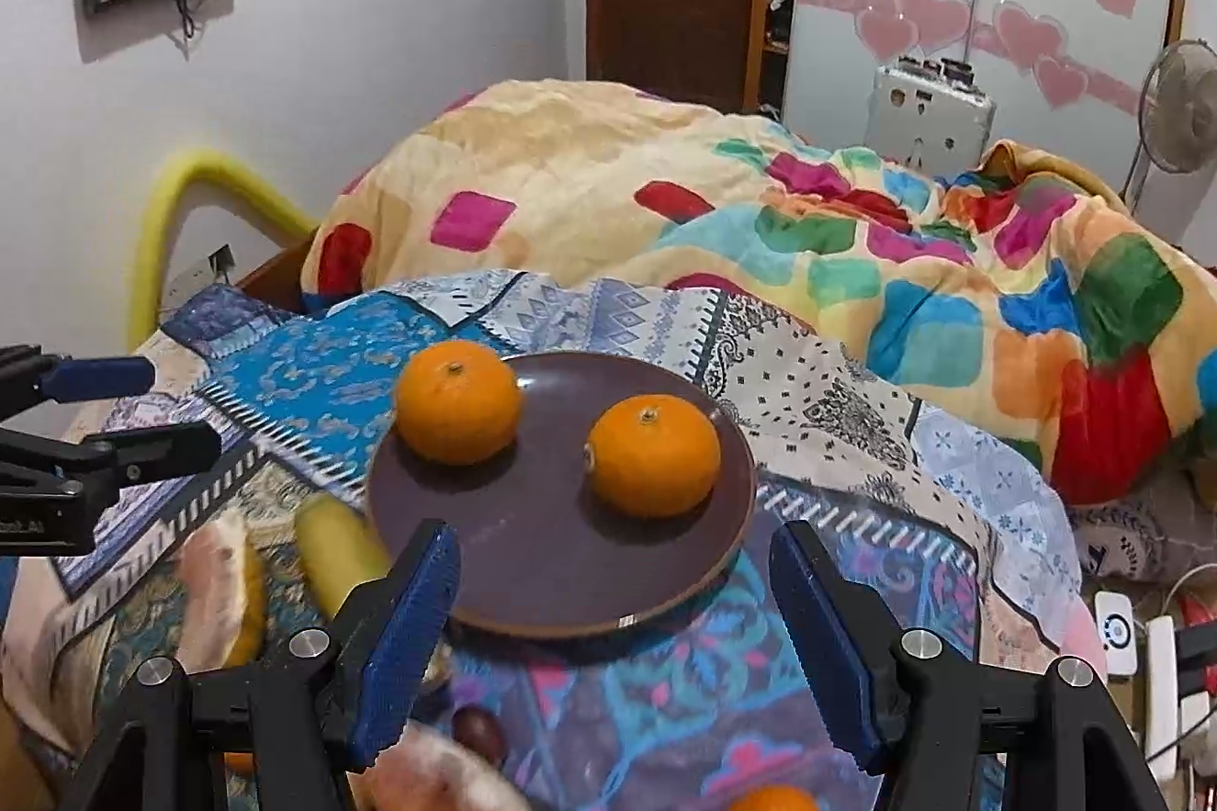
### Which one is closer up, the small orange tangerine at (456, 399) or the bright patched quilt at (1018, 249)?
The small orange tangerine

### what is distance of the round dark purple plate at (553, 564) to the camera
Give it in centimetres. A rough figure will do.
25 cm

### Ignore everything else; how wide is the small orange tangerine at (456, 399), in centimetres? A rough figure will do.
7 cm

